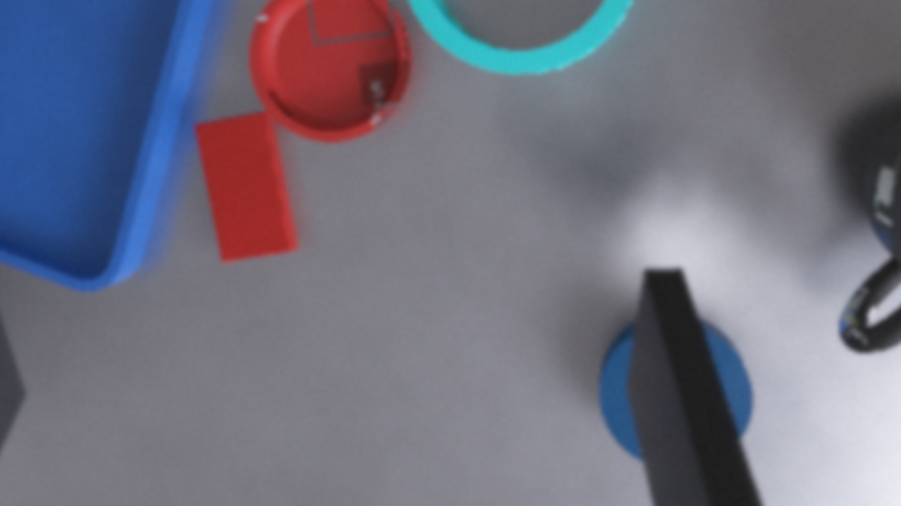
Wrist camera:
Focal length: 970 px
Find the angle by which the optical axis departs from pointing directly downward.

about 15 degrees

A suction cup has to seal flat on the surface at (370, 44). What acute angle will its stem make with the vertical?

about 0 degrees

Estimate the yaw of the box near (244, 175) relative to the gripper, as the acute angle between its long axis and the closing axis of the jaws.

about 80 degrees

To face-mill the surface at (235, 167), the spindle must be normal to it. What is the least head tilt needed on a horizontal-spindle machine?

about 90 degrees

